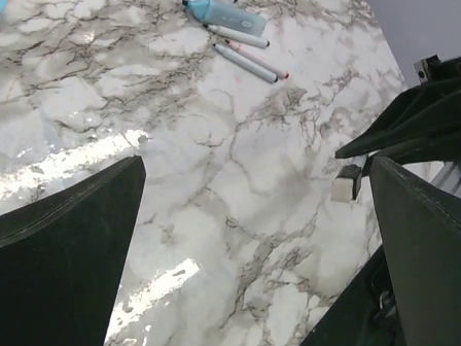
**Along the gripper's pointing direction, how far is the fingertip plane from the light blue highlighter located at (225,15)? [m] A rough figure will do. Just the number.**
0.26

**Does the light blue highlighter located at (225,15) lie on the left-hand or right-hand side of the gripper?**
left

